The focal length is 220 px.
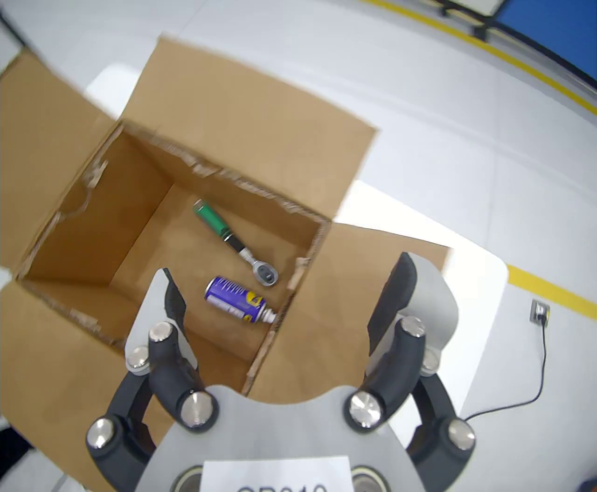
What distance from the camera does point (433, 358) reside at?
0.079 metres

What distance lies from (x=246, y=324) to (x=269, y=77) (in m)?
0.360

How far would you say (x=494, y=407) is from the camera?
90.3 centimetres

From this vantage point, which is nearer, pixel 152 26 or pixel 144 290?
pixel 144 290

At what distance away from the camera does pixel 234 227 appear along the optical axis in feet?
1.363

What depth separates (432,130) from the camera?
1218mm

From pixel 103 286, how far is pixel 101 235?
0.097m

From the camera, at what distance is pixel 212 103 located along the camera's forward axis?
0.882ft

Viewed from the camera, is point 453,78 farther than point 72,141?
Yes

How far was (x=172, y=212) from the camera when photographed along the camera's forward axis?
41.7 cm

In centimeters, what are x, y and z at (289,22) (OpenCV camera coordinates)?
(0.9, -147.3, 136.0)

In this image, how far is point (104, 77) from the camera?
0.490 m

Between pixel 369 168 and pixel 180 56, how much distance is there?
104.3 cm

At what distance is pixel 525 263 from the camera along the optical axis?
3.515ft

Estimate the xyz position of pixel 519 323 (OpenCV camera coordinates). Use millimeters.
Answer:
(1119, 362, 1002)

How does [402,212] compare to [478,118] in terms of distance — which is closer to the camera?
[402,212]

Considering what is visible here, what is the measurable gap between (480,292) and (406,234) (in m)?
0.183
